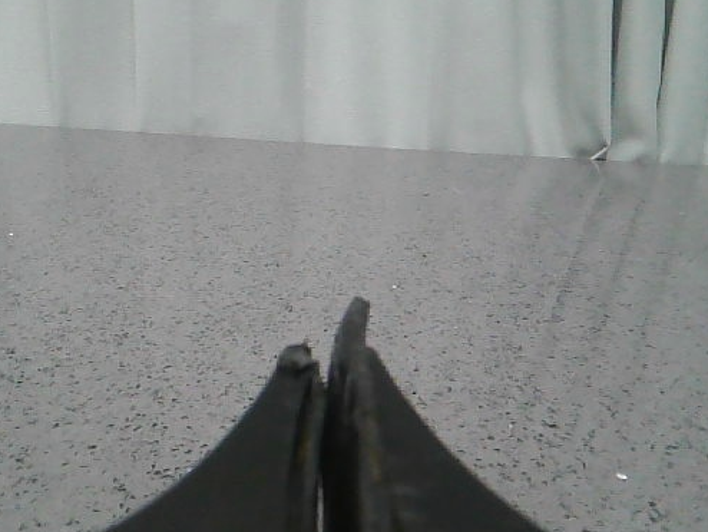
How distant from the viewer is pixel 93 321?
0.36 m

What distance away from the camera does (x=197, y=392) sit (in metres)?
0.30

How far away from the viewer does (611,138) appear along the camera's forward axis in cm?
79.2

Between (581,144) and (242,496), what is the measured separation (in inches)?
30.99

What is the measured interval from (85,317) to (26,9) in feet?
1.67

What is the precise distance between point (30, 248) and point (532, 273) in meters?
0.32

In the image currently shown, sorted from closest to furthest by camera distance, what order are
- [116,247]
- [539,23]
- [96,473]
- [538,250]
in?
[96,473], [116,247], [538,250], [539,23]

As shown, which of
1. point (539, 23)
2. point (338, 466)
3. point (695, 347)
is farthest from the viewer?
point (539, 23)

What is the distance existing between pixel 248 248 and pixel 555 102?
1.494ft

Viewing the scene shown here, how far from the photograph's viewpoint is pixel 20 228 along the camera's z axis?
472mm

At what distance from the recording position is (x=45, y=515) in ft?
0.76

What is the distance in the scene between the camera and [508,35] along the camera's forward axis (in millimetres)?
742

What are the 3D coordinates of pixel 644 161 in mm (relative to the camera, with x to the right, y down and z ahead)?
(329, -119, 805)

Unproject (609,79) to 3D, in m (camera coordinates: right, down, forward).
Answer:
(0.274, -0.200, 0.757)

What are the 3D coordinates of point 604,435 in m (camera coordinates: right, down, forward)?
(0.103, 0.069, 0.297)

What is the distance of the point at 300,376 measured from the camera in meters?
0.10

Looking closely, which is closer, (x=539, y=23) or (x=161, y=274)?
(x=161, y=274)

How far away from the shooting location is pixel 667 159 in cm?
80.4

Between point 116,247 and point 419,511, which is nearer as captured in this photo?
point 419,511

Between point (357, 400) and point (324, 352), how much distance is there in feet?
0.82

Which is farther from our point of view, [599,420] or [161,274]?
[161,274]

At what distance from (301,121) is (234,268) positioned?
38.2 centimetres

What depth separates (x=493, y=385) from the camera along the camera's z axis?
32.7cm
